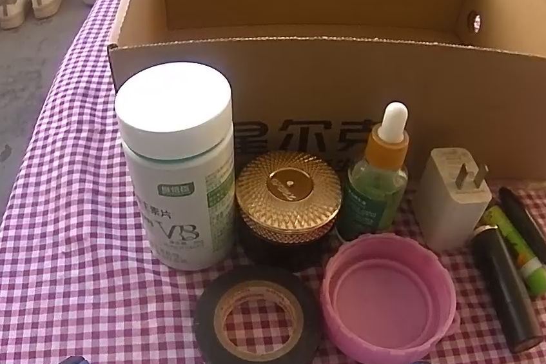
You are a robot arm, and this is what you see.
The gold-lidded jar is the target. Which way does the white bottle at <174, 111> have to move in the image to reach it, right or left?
right
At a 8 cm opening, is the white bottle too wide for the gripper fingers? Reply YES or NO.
NO.
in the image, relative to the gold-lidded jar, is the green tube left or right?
right
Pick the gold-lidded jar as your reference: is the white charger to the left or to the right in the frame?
right
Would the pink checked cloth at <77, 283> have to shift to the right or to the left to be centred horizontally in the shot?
right
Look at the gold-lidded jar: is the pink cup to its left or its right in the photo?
right
